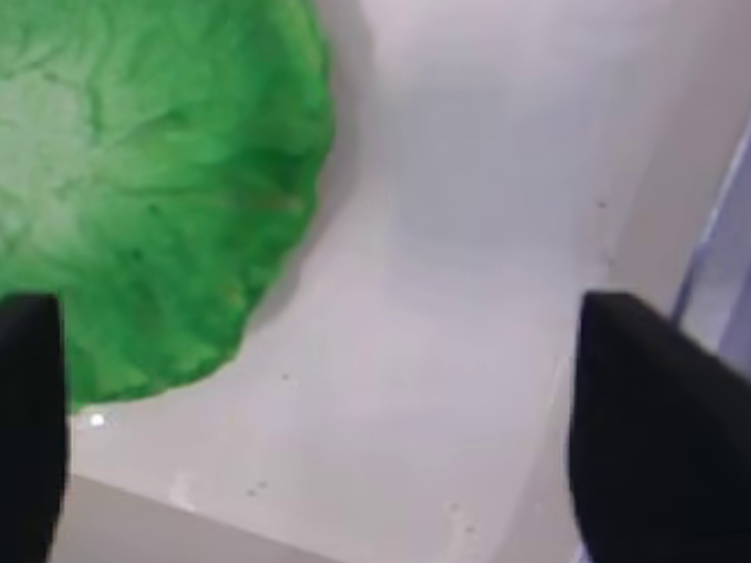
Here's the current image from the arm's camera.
[INFO] forward gap from fingertips along the gripper's pointing direction to the lettuce: 0.106 metres
[INFO] the lettuce left/right from fingers: left by 0.056 metres
